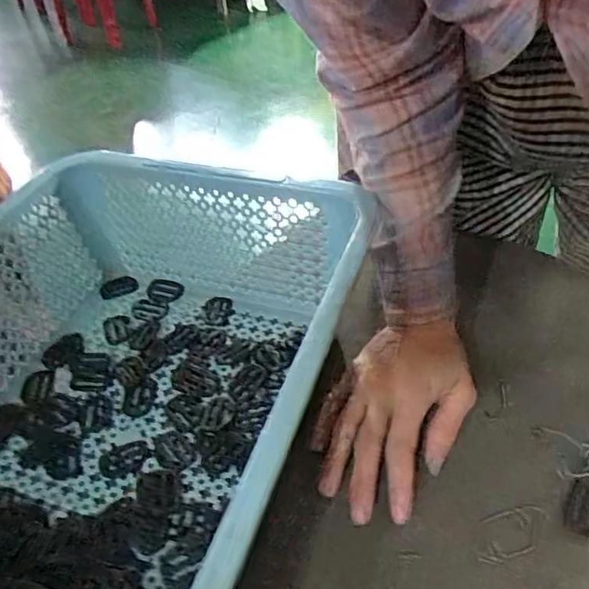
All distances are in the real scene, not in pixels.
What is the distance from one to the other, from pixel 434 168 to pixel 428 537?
25.1cm

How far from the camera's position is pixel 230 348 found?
473 mm

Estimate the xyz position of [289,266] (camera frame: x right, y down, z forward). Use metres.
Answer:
(-0.005, -0.024, 0.482)

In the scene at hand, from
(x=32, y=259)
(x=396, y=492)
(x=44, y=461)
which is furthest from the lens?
(x=32, y=259)

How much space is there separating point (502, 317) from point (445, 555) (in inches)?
8.55

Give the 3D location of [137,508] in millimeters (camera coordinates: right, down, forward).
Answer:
(-104, 142, 377)

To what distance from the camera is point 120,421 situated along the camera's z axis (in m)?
0.43

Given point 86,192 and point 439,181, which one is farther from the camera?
point 86,192

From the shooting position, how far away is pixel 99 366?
0.47 m

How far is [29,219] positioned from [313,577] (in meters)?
0.35

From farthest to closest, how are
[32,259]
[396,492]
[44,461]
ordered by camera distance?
1. [32,259]
2. [44,461]
3. [396,492]

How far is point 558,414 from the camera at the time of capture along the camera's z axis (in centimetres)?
41.4

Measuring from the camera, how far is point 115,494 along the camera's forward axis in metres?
0.39

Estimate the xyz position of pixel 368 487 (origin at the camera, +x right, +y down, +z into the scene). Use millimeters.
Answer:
(48, 124, 366)

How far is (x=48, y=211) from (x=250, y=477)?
32.9cm

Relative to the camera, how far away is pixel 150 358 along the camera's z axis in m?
0.47

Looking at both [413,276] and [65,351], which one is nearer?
[413,276]

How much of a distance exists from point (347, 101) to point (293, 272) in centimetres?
14.6

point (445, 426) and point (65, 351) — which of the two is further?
point (65, 351)

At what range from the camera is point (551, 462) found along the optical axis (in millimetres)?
385

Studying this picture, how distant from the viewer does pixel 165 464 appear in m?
0.40

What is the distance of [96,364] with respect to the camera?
0.47 m

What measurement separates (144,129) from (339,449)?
2.58 m
